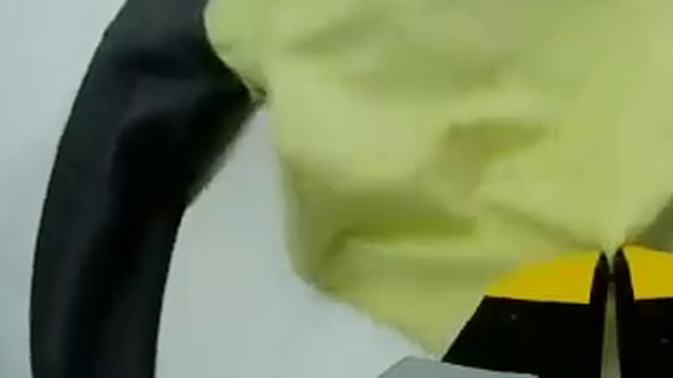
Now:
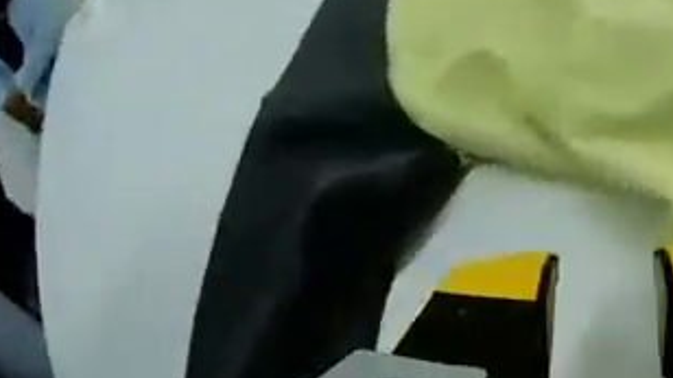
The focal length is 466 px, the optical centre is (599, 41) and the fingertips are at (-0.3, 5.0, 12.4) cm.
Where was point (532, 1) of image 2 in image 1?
out of view
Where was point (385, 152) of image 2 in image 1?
[194, 87]
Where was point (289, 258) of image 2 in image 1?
[104, 190]
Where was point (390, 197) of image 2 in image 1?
[190, 131]
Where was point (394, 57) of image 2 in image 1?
out of view
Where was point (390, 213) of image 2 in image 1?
[189, 147]
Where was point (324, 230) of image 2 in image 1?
[135, 160]
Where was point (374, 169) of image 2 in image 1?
[181, 103]
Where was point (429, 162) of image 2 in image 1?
[226, 97]
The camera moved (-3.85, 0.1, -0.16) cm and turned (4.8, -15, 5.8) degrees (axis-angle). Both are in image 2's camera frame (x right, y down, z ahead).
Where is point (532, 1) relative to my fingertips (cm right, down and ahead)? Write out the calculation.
Match in image 1: out of view, so can't triangulate
Estimated depth ~ 26.2 cm
Right of the camera = (x - centre x) * depth / focal length = (532 - 599) * 26.2 / 466 = -3.8 cm
Down from the camera = (y - centre y) * depth / focal length = (1 - 41) * 26.2 / 466 = -2.2 cm
From the fingertips = (right, down, depth) - fingertips = (-3.8, -2.2, 26.2) - (-0.3, 5.0, 12.4) = (-3.5, -7.2, 13.8) cm
Would closing now pinch that exact spot? no
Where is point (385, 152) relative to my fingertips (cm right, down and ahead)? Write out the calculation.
Match in image 1: (194, 87)
Lens distortion: too large to triangulate
Estimated depth ~ 18.7 cm
Right of the camera ~ -9.4 cm
Down from the camera ~ 4.9 cm
From the fingertips = (right, down, depth) - fingertips = (-9.4, 4.9, 18.7) - (-0.3, 5.0, 12.4) = (-9.1, -0.1, 6.3) cm
Would closing now pinch that exact spot? no
